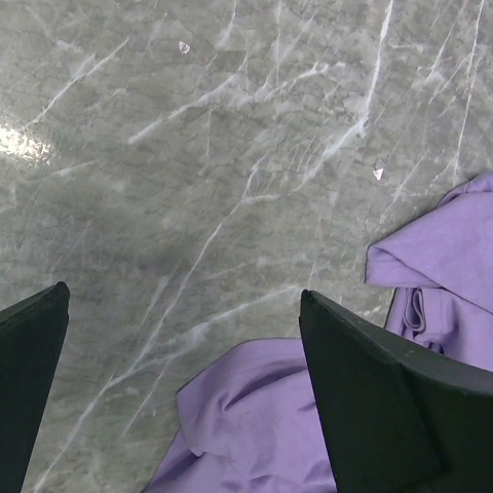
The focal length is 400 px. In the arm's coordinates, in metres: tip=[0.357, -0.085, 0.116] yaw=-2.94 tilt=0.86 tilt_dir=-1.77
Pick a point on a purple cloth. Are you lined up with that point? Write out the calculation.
Purple cloth: at (249, 437)
Going straight down, the gripper lands at: (118, 260)
Gap right in the image ≈ 0.085 m
Gap up in the image ≈ -0.124 m
Image right, in the arm's axes = (cos(yaw), sin(yaw)) = (cos(-2.94), sin(-2.94)) = (-0.980, -0.200)
Image up, in the arm's axes = (-sin(yaw), cos(yaw)) = (0.200, -0.980)
Move = gap right × image right + gap up × image up = 0.085 × (-0.980, -0.200) + (-0.124) × (0.200, -0.980) = (-0.108, 0.105) m
New position = tip + move = (0.357, -0.085) + (-0.108, 0.105) = (0.249, 0.020) m
Length of the move = √((-0.108)² + 0.105²) = 0.151 m
Lined up (within 0.02 m)? 0.151 ≥ 0.02, so no
